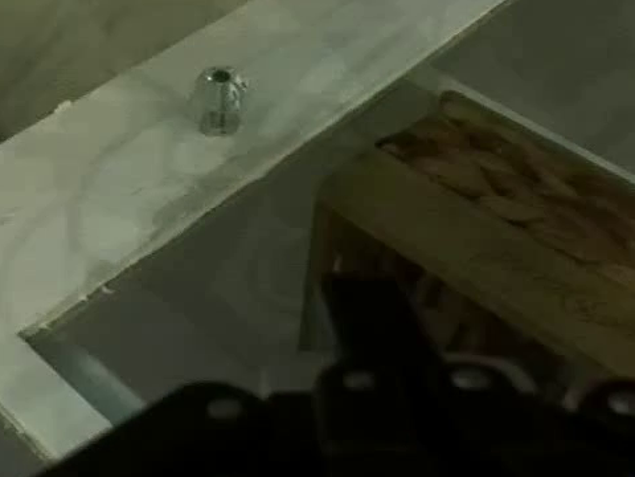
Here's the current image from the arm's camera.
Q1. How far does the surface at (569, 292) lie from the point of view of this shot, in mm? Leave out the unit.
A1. 466

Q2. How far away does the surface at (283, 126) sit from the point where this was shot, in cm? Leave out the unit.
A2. 50

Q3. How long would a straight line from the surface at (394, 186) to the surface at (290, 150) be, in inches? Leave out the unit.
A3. 2

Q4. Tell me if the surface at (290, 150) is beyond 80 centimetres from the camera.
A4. no

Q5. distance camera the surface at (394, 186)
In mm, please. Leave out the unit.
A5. 502

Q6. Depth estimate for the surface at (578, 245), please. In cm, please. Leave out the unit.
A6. 48

